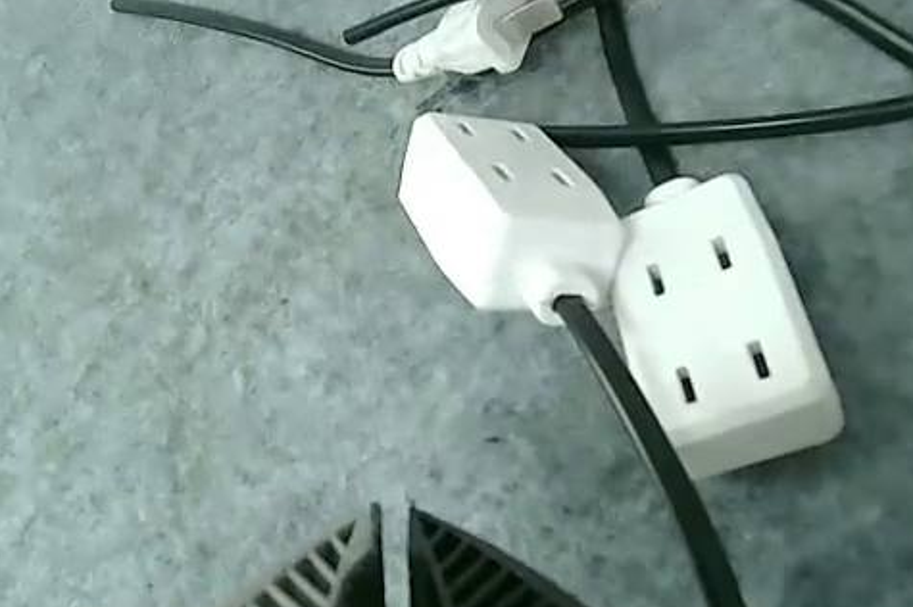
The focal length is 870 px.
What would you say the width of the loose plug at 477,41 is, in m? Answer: 0.016 metres.
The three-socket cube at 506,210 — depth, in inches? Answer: 6.0 inches.
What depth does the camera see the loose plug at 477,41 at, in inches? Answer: 7.6 inches.
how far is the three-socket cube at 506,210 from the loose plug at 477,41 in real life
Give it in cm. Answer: 6.1 centimetres.
